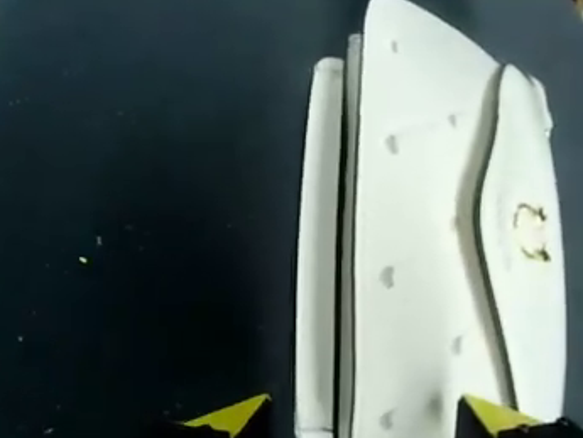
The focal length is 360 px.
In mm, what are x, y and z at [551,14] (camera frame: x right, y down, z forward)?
(325, -298, 332)

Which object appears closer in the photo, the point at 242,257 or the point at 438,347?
the point at 438,347

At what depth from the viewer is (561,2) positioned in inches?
14.63

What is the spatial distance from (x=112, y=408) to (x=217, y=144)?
120mm

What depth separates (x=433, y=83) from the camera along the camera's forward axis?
0.440ft

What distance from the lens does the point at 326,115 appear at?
17.6 cm

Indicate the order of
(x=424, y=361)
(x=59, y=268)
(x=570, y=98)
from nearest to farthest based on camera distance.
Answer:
(x=424, y=361)
(x=59, y=268)
(x=570, y=98)

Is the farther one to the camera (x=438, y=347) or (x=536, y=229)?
(x=536, y=229)

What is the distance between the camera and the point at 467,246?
0.121 m

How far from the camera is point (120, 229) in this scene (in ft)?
0.448

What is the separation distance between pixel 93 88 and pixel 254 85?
8.1cm

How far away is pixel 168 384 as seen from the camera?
0.127 meters

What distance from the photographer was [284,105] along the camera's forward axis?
172mm

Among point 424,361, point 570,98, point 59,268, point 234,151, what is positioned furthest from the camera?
point 570,98

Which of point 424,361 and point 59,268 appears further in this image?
point 59,268

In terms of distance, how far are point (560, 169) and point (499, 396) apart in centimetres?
22.2

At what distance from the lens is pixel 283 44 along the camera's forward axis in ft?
0.593

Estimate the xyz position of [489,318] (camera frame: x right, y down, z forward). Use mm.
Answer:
(75, 37, 118)

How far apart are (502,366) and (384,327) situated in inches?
2.43

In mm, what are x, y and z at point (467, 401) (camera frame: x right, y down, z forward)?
(51, 55, 88)

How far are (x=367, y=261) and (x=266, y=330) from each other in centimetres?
6.0

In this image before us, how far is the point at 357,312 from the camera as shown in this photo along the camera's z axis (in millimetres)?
102

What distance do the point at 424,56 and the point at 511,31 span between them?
0.763ft
